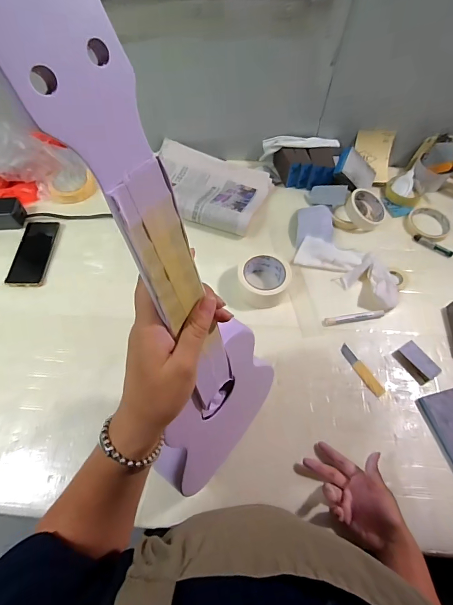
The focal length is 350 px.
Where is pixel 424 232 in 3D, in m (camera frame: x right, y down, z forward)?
(0.418, -0.151, 0.762)

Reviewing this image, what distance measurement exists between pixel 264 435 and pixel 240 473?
6.8cm

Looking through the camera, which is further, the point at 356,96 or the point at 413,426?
the point at 356,96

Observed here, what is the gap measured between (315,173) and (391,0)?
33.7 cm

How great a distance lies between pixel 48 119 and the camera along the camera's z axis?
142 mm

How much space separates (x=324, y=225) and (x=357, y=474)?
46.5 cm

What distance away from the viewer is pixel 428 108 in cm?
77.4

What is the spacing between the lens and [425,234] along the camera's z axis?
76.0 cm

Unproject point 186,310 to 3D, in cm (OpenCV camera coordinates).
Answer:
(-3.1, 0.6, 26.2)

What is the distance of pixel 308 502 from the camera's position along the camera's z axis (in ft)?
1.720

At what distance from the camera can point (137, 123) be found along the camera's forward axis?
0.556ft

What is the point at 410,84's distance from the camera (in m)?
0.756

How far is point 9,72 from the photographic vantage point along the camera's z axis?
12.8 cm

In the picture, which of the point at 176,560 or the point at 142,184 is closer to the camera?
the point at 142,184

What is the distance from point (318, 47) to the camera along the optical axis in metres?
0.663

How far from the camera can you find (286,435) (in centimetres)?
57.1

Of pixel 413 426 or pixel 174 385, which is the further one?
pixel 413 426

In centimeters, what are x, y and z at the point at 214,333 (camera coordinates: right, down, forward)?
(-1.1, 2.7, 31.6)

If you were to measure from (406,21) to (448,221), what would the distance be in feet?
1.339

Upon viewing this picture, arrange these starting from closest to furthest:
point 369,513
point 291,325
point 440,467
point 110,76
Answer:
point 110,76 < point 369,513 < point 440,467 < point 291,325

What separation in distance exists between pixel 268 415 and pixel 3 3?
0.567 metres

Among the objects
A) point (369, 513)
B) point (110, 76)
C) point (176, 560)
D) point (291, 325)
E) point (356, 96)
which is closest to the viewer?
point (110, 76)

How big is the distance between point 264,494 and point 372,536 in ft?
0.475
